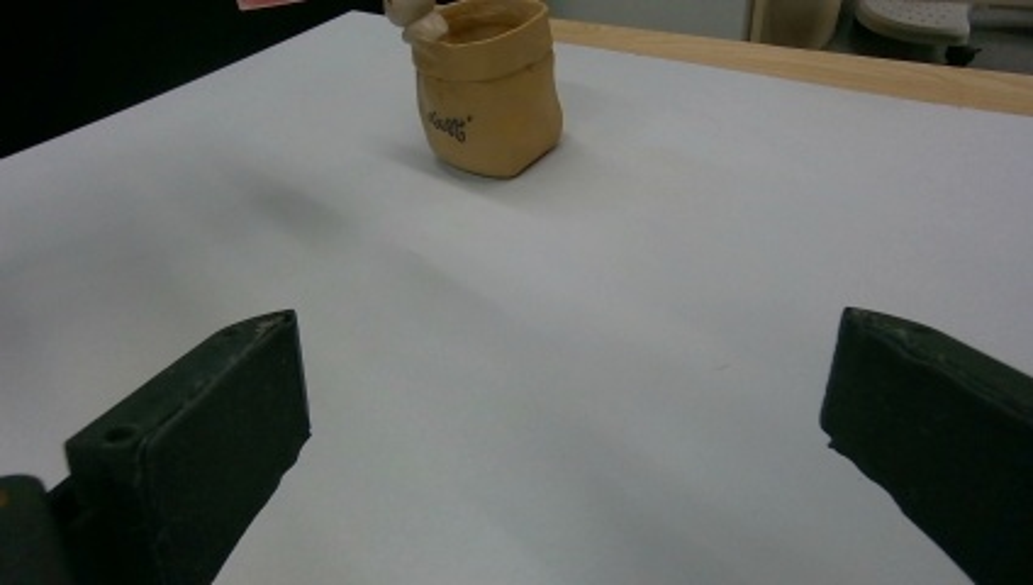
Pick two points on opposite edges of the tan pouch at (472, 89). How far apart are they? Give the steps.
Real span ~ 7.3 cm
Edge pixels: (420, 97), (553, 79)
Span in pixels = sqrt((553 - 420)**2 + (97 - 79)**2) = 134 px
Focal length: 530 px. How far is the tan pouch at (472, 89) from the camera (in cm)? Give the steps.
Distance = focal length * real span / span in pixels = 530 * 7.3 / 134 = 28.9 cm
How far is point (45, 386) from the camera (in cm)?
24.3
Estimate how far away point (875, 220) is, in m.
0.23
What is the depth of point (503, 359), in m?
0.21
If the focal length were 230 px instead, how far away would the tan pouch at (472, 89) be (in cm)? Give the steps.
Distance = focal length * real span / span in pixels = 230 * 7.3 / 134 = 12.5 cm
